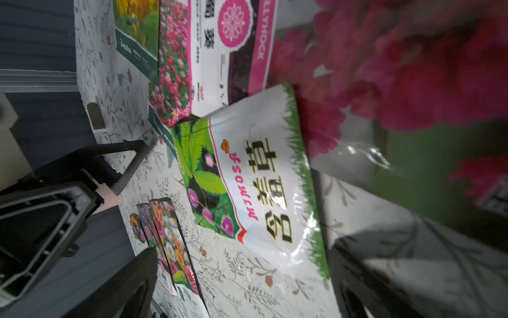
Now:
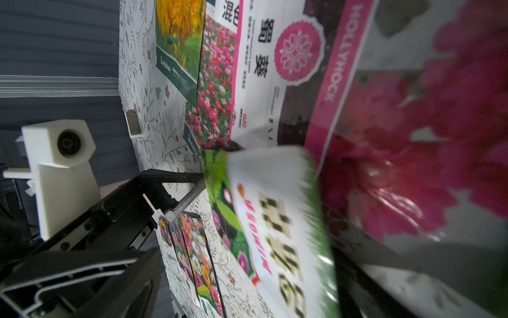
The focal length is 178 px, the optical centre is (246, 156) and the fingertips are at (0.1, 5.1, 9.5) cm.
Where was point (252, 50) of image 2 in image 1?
[201, 26]
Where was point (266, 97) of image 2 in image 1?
[215, 66]
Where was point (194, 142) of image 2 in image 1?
[159, 122]
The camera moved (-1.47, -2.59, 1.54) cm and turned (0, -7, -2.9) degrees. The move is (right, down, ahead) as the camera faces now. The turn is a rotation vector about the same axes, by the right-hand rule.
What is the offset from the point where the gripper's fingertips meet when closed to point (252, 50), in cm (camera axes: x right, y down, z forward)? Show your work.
Match in image 1: (201, 26)
Lens distortion: small, but non-square pixels can throw off triangulation
Estimated depth ≈ 10.7 cm
Right of the camera ≈ 0.4 cm
Down from the camera ≈ -5.9 cm
From the fingertips = (right, down, depth) - fingertips = (0.4, -5.9, 10.7) - (0.1, 5.1, 9.5) = (0.3, -11.0, 1.2) cm
Is that point where the fingertips would close? no
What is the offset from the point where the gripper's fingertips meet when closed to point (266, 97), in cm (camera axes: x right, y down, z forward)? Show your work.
Match in image 1: (215, 66)
Lens distortion: small, but non-square pixels can throw off triangulation
Estimated depth ≈ 10.7 cm
Right of the camera ≈ 1.2 cm
Down from the camera ≈ -3.3 cm
From the fingertips = (right, down, depth) - fingertips = (1.2, -3.3, 10.7) - (0.1, 5.1, 9.5) = (1.1, -8.4, 1.2) cm
Is that point where the fingertips would close? no
